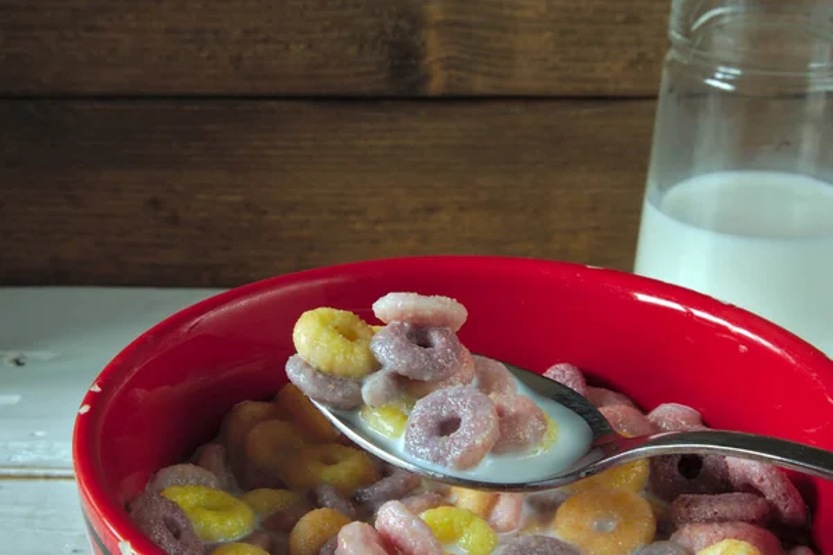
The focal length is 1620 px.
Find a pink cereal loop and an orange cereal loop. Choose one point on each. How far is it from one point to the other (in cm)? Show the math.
Pink cereal loop: pixel (421, 310), depth ≈ 26.0 cm
Orange cereal loop: pixel (329, 468), depth ≈ 26.7 cm
Difference across the image ≈ 3.0 cm
Depth difference = 26.7 − 26.0 = 0.7 cm
Total distance = √(difference across the image² + depth difference²) = √(3.0² + 0.7²) = 3.1 cm
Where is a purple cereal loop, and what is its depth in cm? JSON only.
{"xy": [721, 508], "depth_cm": 25.5}
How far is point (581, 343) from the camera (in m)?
0.29
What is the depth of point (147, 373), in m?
0.26
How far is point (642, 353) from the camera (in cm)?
28.5
